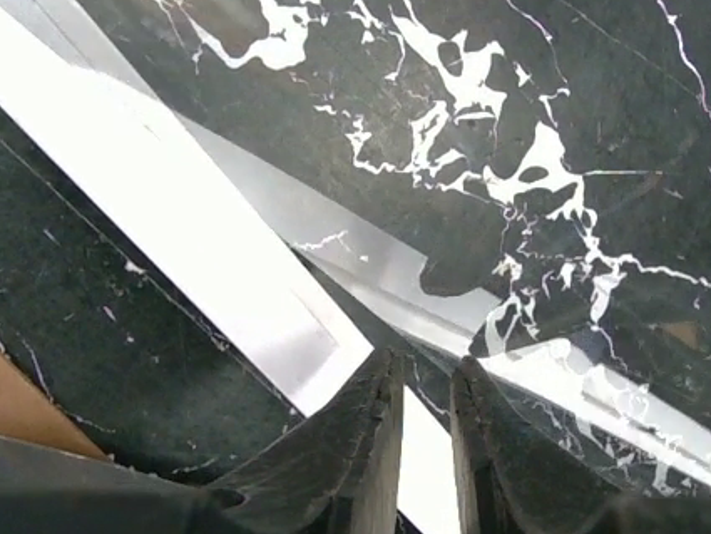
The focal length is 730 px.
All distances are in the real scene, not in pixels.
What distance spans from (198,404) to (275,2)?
0.340 ft

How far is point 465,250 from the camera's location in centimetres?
21.0

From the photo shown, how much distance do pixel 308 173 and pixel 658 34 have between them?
0.116m

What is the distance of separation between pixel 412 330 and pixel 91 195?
9.5 cm

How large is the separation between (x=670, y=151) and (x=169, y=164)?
0.155 m

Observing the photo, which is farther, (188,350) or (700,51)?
(700,51)

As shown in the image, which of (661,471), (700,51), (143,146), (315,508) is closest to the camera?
(315,508)

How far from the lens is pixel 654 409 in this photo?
25.3cm

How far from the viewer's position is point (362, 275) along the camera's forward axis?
0.659 ft

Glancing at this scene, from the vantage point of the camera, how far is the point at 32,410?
18.1 cm

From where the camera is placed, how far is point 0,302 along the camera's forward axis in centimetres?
17.4

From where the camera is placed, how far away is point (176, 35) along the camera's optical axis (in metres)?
0.170

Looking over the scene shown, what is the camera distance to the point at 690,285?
0.797 feet

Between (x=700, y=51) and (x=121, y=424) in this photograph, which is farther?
(x=700, y=51)

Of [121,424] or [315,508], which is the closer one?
[315,508]

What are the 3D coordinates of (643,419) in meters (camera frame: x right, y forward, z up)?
(0.105, 0.253, -0.055)

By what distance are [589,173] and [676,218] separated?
4.1 centimetres

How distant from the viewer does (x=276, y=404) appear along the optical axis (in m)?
0.203

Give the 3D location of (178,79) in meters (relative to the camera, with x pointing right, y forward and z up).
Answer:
(-0.040, 0.172, 0.043)

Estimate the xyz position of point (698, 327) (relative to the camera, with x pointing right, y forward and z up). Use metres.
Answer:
(0.124, 0.250, -0.022)

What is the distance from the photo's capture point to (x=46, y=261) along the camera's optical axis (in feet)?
0.573

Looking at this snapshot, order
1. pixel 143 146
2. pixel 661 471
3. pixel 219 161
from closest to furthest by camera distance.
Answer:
1. pixel 143 146
2. pixel 219 161
3. pixel 661 471

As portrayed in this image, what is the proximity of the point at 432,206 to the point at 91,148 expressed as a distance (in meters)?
0.089
